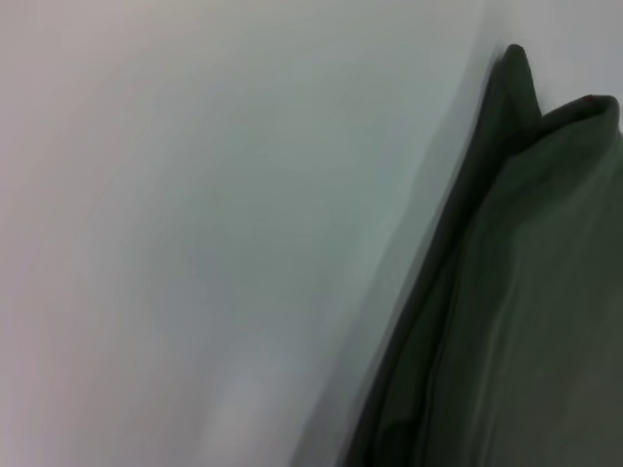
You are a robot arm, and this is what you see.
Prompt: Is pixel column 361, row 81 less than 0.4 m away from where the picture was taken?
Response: Yes

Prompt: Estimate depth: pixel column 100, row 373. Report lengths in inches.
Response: I'd estimate 4.9 in.

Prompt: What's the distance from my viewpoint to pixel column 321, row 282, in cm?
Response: Looks like 17.6 cm.

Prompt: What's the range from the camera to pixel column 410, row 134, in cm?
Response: Estimated at 20.7 cm.

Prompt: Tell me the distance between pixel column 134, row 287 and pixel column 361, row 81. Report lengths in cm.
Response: Close to 9.9 cm.

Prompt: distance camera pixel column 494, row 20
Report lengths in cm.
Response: It's 24.9 cm away.

